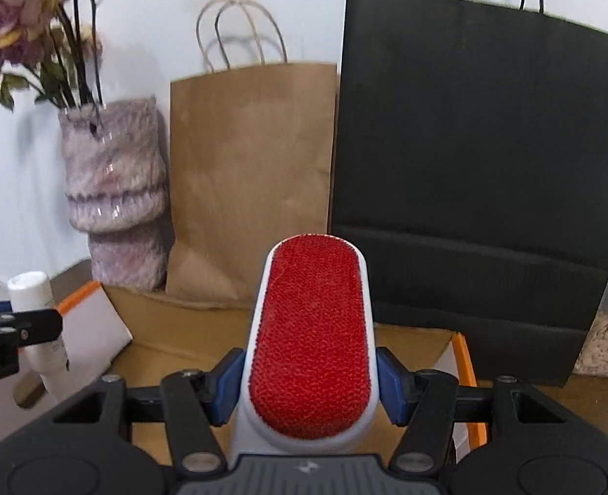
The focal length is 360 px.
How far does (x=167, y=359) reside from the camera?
12.26 inches

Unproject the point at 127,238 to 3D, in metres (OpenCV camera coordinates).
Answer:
(-0.208, -0.013, 0.394)

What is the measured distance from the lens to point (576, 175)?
0.216 meters

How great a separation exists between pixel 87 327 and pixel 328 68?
12.63 inches

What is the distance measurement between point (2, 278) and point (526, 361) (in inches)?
44.52

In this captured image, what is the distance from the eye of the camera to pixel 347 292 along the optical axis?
153 millimetres

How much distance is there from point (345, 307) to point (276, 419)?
56mm

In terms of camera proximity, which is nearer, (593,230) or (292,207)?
(593,230)

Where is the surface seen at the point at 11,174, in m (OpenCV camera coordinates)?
(-0.617, -0.165, 0.572)

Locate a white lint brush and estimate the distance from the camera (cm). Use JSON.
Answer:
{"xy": [312, 337], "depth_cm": 13.2}

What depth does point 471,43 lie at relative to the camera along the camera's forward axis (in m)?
0.217

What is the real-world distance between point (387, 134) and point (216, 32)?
25.8 centimetres

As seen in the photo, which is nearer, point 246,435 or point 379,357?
point 246,435

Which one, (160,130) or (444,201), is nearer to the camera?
(444,201)

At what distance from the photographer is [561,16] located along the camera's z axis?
24.9 cm

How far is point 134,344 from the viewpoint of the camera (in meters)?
0.326

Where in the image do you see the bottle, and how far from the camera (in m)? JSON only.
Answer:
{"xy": [33, 293], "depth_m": 0.162}

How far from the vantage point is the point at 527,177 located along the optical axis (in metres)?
0.233

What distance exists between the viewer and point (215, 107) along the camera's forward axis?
349 mm
